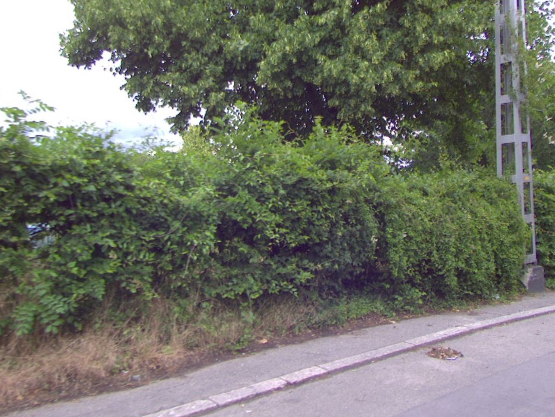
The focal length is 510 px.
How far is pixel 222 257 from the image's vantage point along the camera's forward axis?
5.40 m

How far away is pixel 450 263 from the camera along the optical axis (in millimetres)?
7022

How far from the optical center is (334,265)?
6032 millimetres

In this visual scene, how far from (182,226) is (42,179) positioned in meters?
1.40

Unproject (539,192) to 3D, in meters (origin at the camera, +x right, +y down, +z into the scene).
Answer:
(4.62, -0.28, 9.47)

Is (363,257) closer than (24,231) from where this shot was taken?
No

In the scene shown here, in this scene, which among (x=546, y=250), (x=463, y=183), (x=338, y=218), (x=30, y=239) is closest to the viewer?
(x=30, y=239)

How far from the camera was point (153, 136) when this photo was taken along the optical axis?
485cm

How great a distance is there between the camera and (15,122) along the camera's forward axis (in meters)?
3.76

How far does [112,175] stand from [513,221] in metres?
6.58

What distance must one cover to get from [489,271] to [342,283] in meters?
2.19

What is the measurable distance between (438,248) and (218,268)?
3307 millimetres

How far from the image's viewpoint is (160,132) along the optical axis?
186 inches

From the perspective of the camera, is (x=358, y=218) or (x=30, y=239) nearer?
(x=30, y=239)

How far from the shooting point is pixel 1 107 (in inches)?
140

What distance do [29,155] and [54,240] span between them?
68cm

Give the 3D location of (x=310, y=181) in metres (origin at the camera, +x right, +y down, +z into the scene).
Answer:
(0.35, -0.28, 5.60)

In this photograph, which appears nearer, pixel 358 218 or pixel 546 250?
pixel 358 218

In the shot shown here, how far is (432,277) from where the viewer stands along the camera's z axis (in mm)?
7382

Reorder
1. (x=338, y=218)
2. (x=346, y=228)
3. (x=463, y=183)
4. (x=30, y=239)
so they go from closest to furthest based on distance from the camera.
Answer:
(x=30, y=239) → (x=346, y=228) → (x=338, y=218) → (x=463, y=183)

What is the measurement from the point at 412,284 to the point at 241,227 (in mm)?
2649

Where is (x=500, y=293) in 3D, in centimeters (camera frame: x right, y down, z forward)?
(338, 125, 812)

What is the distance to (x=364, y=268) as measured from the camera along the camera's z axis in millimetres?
7015
